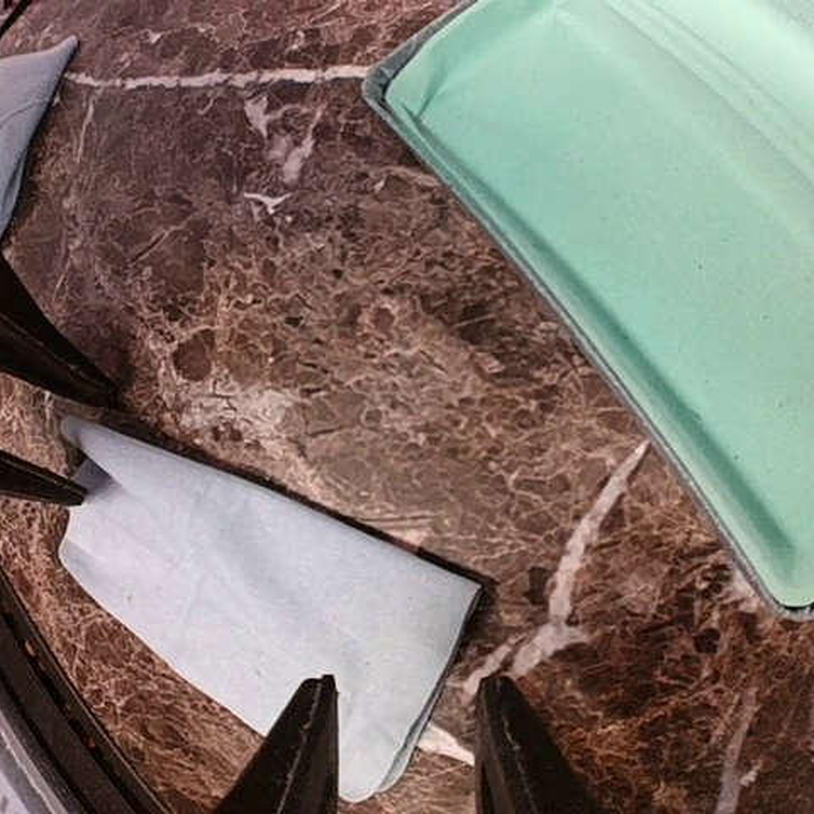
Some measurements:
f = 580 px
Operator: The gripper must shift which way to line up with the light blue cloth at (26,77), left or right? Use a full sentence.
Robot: To grasp the light blue cloth at (26,77), the jaws have to slide left.
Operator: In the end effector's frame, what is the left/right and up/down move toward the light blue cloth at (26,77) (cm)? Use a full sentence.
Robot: To center the light blue cloth at (26,77) on the tool axis, the gripper moves 19.5 centimetres left and 14.5 centimetres up.
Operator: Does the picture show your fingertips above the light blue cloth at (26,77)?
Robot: No.
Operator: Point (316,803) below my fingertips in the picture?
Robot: Yes.
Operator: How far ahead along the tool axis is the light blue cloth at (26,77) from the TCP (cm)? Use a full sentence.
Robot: The fingertips would draw level with the light blue cloth at (26,77) after a forward move of 21.0 centimetres.
